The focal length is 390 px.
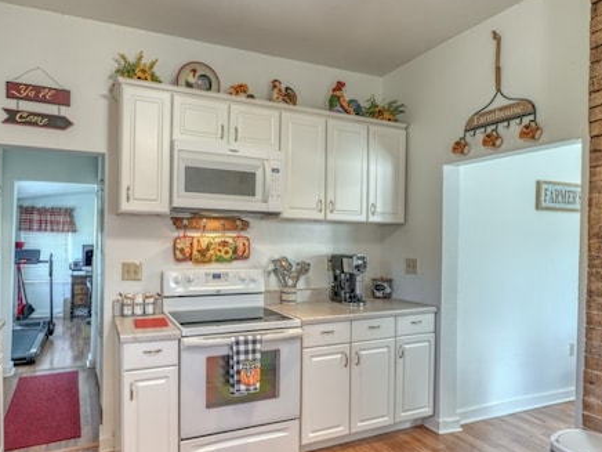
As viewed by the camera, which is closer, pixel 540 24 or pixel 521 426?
pixel 540 24

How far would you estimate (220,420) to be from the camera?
2207mm

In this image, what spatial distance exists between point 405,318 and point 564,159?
219 centimetres

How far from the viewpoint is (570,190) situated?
3953 mm

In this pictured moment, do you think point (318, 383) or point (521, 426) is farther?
point (521, 426)

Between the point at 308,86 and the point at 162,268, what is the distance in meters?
1.90

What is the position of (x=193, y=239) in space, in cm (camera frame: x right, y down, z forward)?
(-78, 10, 275)

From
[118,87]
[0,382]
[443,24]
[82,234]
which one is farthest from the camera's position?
[82,234]

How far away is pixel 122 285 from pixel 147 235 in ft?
1.24

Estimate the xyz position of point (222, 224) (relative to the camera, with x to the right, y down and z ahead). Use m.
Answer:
(-0.60, -0.01, 2.90)

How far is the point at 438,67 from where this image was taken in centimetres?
324

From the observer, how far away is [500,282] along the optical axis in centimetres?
354

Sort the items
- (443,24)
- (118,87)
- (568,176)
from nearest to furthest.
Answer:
(118,87) → (443,24) → (568,176)

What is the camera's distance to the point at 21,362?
3.84 m

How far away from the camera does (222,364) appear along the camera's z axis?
7.32 ft

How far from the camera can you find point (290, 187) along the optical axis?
289cm

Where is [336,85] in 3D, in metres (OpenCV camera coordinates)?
(0.26, -1.16, 3.40)

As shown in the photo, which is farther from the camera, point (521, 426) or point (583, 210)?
point (521, 426)

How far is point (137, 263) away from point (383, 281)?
6.69 feet

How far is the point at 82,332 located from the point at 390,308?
4.72m

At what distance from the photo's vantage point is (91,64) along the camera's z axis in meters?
2.51

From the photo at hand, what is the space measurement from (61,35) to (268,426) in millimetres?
2827

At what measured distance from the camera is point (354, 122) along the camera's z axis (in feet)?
10.5
